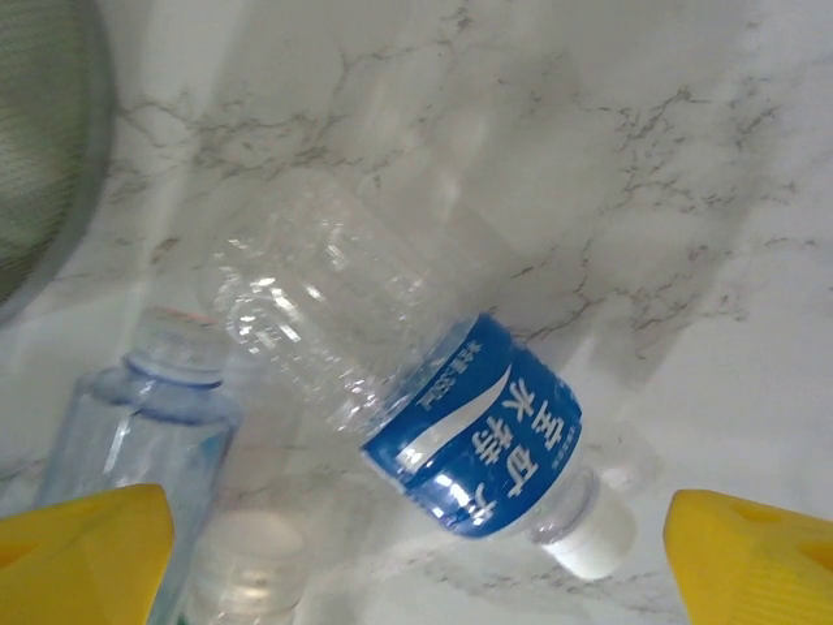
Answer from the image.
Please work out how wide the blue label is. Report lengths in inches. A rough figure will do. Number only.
2
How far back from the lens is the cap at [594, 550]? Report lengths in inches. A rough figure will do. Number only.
6
